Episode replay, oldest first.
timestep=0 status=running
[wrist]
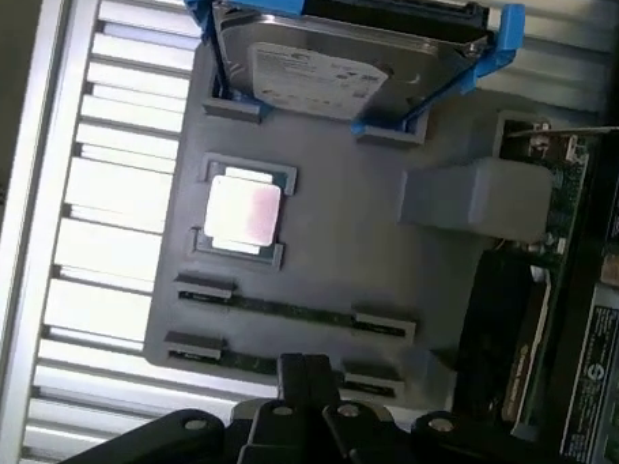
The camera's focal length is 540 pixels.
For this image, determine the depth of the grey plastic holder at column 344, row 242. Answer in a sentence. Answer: Its depth is about 338mm.
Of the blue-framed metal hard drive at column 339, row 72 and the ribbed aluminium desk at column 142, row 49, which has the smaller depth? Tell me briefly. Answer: Going with the blue-framed metal hard drive.
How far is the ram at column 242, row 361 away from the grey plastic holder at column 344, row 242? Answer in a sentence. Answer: That's roughly 96mm.
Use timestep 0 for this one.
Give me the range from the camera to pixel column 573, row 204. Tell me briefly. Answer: Roughly 270mm from the viewpoint.
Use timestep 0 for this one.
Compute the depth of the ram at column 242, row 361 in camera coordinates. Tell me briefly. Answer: Close to 331mm.
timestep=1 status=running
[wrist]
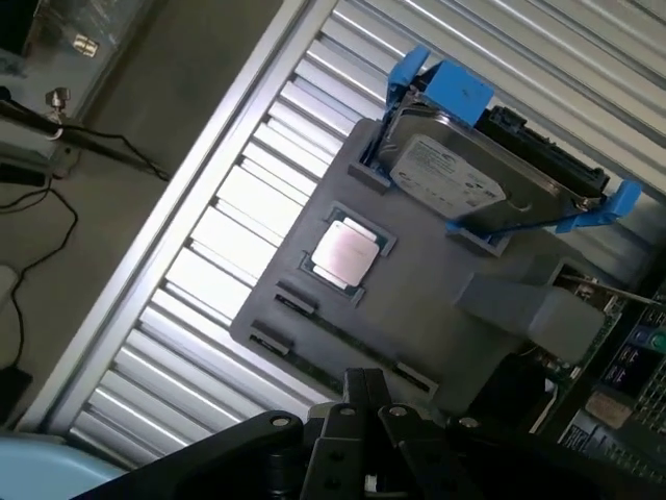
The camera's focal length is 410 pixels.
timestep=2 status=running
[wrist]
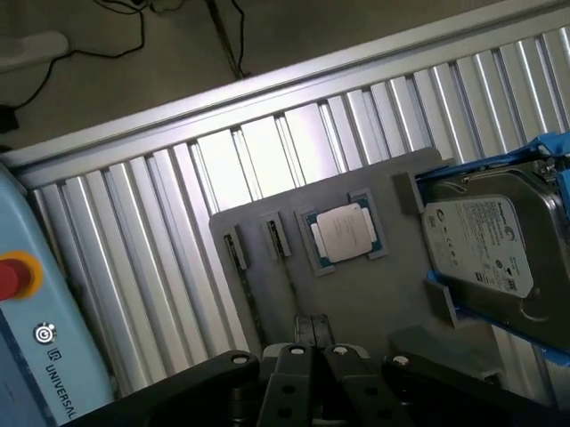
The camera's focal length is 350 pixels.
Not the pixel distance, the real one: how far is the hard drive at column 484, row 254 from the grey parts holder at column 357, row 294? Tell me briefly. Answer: Close to 113mm.
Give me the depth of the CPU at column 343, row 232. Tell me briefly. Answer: 286mm.
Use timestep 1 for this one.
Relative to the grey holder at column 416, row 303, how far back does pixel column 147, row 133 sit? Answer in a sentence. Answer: Pixel column 147, row 133 sits 831mm further back.
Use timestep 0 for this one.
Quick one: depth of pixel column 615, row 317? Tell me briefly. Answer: Somewhere near 346mm.
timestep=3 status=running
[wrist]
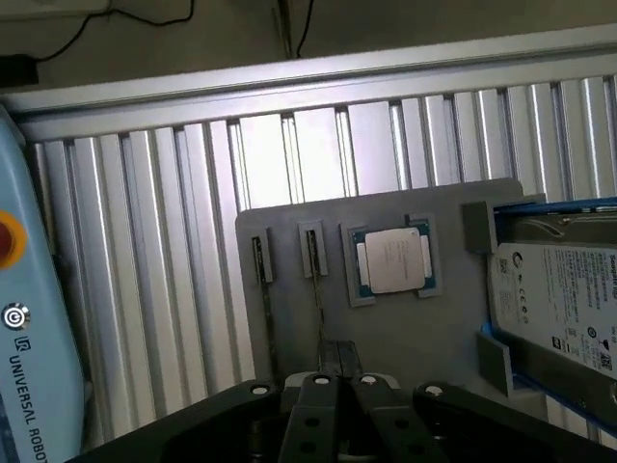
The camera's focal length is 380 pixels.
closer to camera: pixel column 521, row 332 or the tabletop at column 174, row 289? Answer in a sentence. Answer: Pixel column 521, row 332 sits closer.
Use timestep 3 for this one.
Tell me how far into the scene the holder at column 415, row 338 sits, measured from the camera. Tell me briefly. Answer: 271mm or so.
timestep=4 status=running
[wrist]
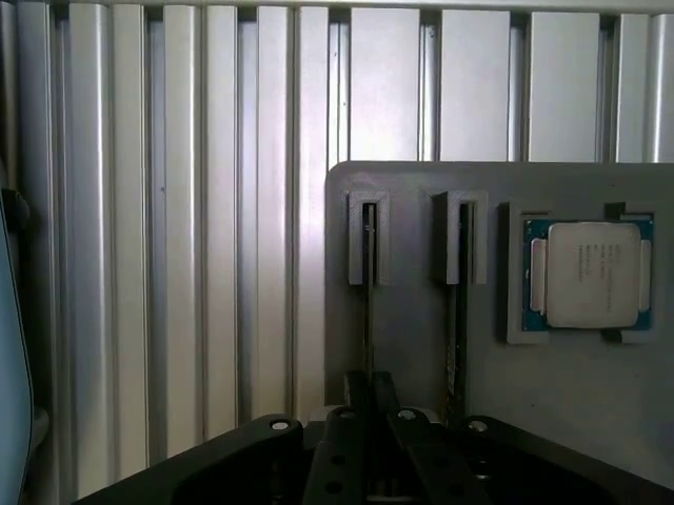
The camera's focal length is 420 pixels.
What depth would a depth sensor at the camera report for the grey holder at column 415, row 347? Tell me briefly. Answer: Approximately 176mm.
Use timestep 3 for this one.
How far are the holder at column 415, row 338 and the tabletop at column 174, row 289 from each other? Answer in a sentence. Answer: It's about 179mm.
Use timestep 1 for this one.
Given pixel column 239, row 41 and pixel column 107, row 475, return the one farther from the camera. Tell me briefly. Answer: Probably pixel column 239, row 41.
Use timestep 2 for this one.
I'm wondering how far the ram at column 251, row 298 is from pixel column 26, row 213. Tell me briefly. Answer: roughly 188mm
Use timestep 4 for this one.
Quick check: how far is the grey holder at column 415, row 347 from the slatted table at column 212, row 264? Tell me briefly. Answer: Around 95mm, point to point.
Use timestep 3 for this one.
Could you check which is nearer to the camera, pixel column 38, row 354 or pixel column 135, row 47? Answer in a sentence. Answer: Pixel column 38, row 354 is closer to the camera.
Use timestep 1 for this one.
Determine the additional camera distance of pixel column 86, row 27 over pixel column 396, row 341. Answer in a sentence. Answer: Depth difference is 717mm.
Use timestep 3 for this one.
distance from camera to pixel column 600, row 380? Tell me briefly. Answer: Close to 175mm.
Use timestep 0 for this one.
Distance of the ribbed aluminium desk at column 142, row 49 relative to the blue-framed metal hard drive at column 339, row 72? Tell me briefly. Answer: Approximately 162mm.
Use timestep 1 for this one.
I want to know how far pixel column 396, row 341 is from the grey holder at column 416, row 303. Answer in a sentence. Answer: They're about 34mm apart.
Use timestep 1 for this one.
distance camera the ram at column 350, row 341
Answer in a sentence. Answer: The depth is 327mm.
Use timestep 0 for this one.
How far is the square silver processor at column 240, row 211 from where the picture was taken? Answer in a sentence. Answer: It's about 319mm away.
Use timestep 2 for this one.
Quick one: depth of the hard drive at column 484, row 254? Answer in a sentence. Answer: The hard drive at column 484, row 254 sits about 215mm away.
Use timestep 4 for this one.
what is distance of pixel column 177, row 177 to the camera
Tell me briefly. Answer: Close to 181mm.
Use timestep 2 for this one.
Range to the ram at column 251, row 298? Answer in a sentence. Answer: That's 300mm.
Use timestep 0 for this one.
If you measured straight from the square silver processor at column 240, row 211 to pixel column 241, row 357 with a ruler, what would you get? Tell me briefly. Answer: Somewhere around 92mm.
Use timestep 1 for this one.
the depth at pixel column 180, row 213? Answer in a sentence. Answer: It's roughly 339mm from the lens.
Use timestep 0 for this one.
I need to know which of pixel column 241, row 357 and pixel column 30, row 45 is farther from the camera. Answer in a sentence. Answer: I'd go with pixel column 30, row 45.
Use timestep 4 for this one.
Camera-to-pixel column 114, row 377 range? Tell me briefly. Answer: Looks like 182mm.
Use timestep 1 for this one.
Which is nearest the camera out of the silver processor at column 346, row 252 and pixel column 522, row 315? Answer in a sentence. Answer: Pixel column 522, row 315 is nearer the lens.
